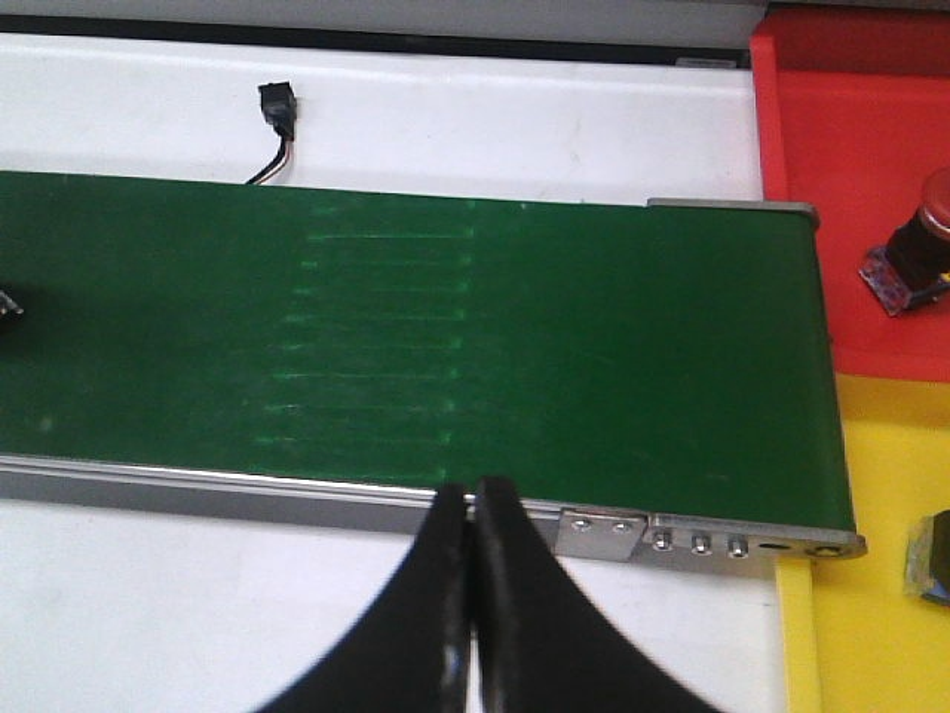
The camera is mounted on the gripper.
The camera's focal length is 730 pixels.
In the gripper's frame, the yellow tray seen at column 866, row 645's up/down displacement from the approach line is 0.16m down.
In the photo, the yellow tray is found to the right of the gripper.
